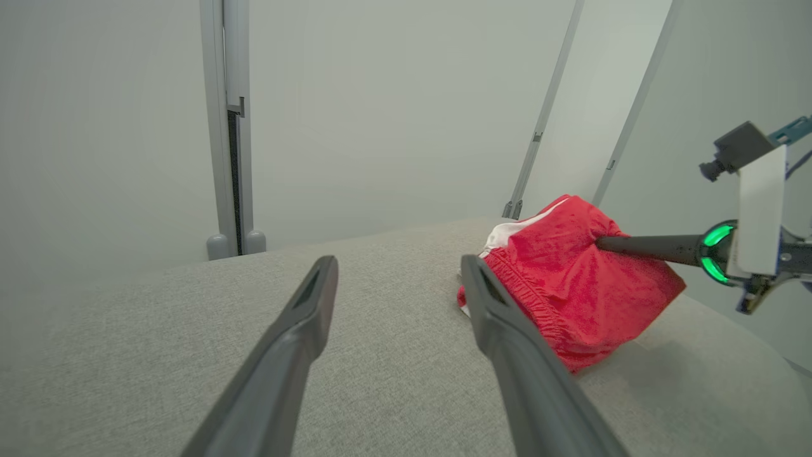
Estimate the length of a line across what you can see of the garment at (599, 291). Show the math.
Physical size: about 13.0 cm
Endpoints: (538, 214), (635, 337)
Size in the image = sqrt((635 - 538)^2 + (337 - 214)^2) = 157 px
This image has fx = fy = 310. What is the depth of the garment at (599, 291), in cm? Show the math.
Distance from the camera = focal length * physical size / size in the image = 310 * 13.0 / 157 = 25.7 cm
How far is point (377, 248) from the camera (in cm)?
41.1
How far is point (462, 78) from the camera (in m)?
0.817
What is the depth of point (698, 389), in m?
0.263
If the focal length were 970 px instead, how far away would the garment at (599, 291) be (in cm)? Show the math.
Distance from the camera = focal length * physical size / size in the image = 970 * 13.0 / 157 = 80.3 cm
